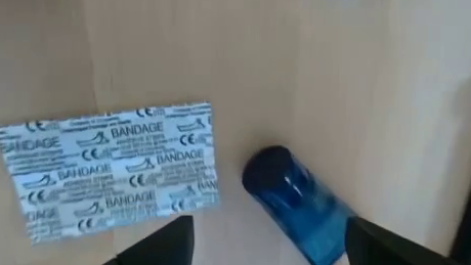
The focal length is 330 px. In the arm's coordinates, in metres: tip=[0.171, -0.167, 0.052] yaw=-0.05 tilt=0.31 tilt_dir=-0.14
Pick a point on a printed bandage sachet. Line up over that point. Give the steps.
Printed bandage sachet: pixel (111, 169)
Spot straight below the gripper: (221, 162)
Error right in the picture ≈ -0.053 m
Error up in the picture ≈ 0.002 m
Picture right, in the arm's axes = (cos(yaw), sin(yaw)) = (cos(-0.05), sin(-0.05)) = (0.999, -0.050)
Picture up, in the arm's axes = (-sin(yaw), cos(yaw)) = (0.050, 0.999)
Move = error right × picture right + error up × picture up = -0.053 × (0.999, -0.050) + 0.002 × (0.050, 0.999) = (-0.053, 0.005) m
Goal = tip + move = (0.171, -0.167) + (-0.053, 0.005) = (0.118, -0.162) m
Length of the move = √((-0.053)² + 0.005²) = 0.053 m
Already lined up (within 0.02 m)? 0.053 ≥ 0.02, so no
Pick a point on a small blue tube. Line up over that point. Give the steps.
Small blue tube: pixel (297, 207)
Spot straight below the gripper: (221, 162)
Error right in the picture ≈ 0.036 m
Error up in the picture ≈ -0.022 m
Picture right, in the arm's axes = (cos(yaw), sin(yaw)) = (cos(-0.05), sin(-0.05)) = (0.999, -0.050)
Picture up, in the arm's axes = (-sin(yaw), cos(yaw)) = (0.050, 0.999)
Move = error right × picture right + error up × picture up = 0.036 × (0.999, -0.050) + (-0.022) × (0.050, 0.999) = (0.035, -0.024) m
Goal = tip + move = (0.171, -0.167) + (0.035, -0.024) = (0.206, -0.191) m
Length of the move = √(0.035² + (-0.024)²) = 0.042 m
Already lined up (within 0.02 m)? 0.042 ≥ 0.02, so no
